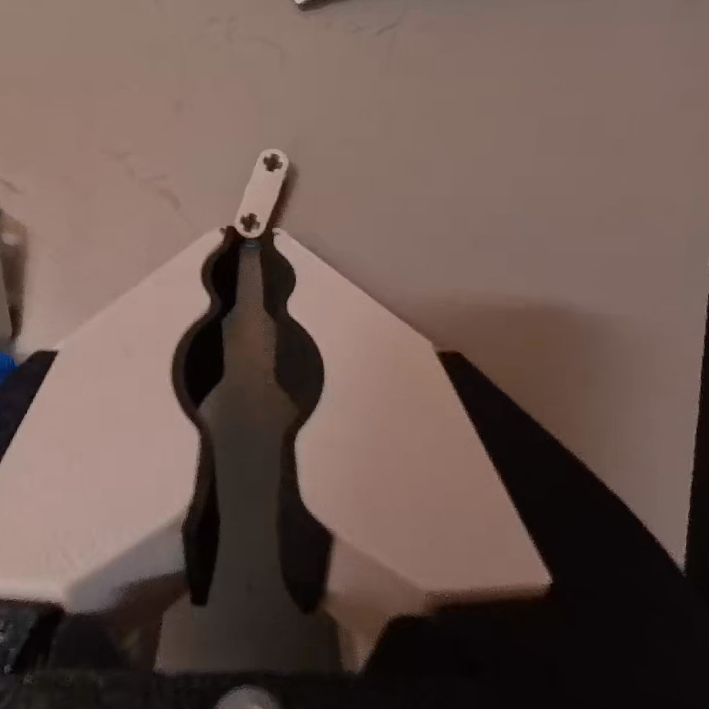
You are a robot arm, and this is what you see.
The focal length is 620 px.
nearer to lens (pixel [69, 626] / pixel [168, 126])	pixel [69, 626]
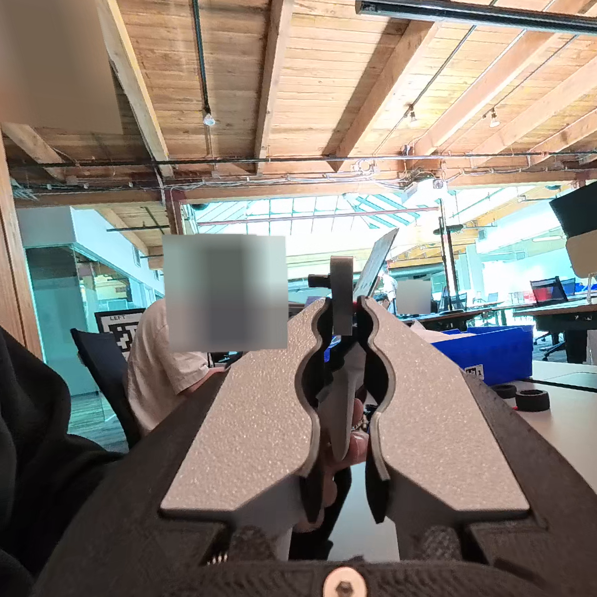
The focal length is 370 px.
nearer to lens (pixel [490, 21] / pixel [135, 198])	pixel [490, 21]
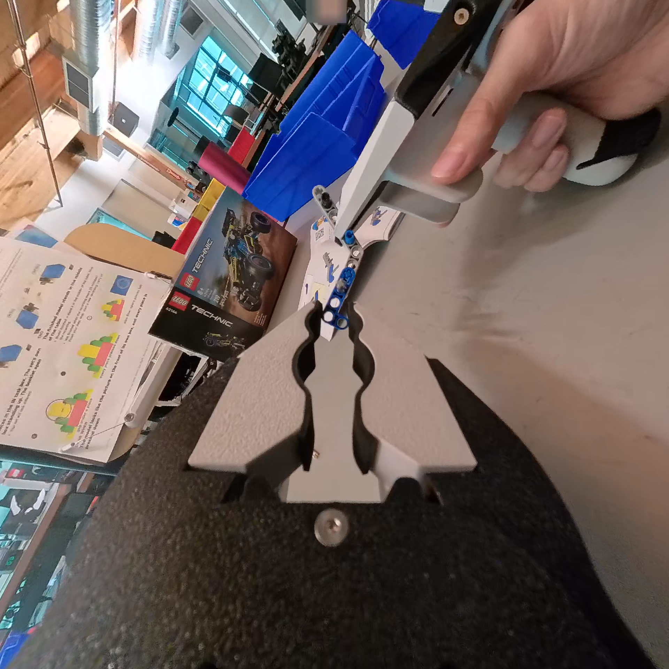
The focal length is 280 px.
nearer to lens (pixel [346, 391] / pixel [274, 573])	pixel [274, 573]
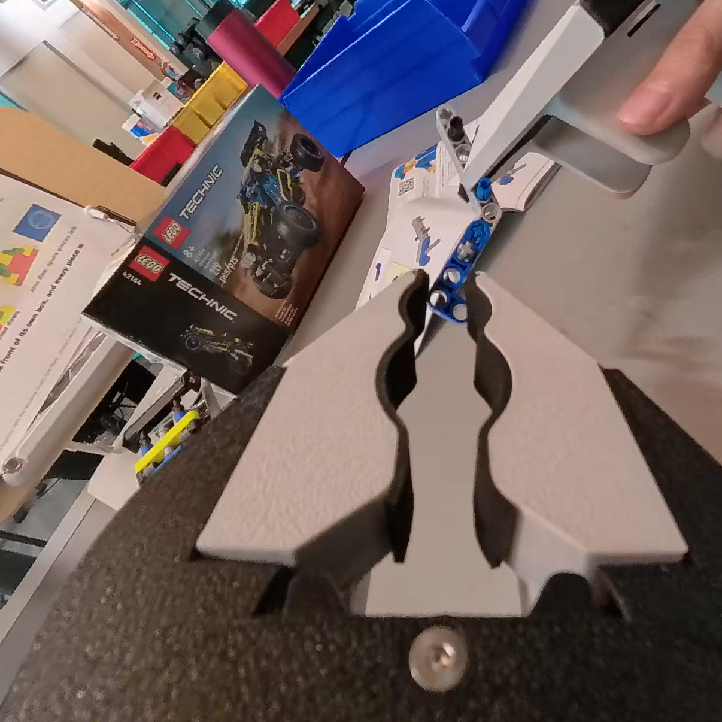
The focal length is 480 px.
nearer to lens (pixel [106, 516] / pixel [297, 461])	pixel [297, 461]
